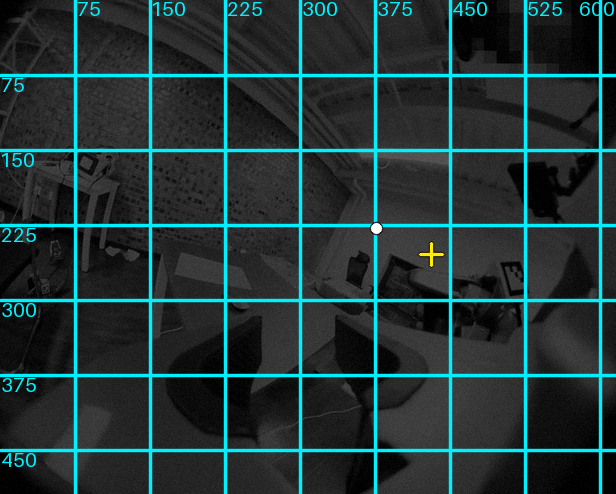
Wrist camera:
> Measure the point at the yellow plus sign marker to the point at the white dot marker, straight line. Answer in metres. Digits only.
1.14
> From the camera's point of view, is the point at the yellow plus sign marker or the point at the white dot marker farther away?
point at the white dot marker
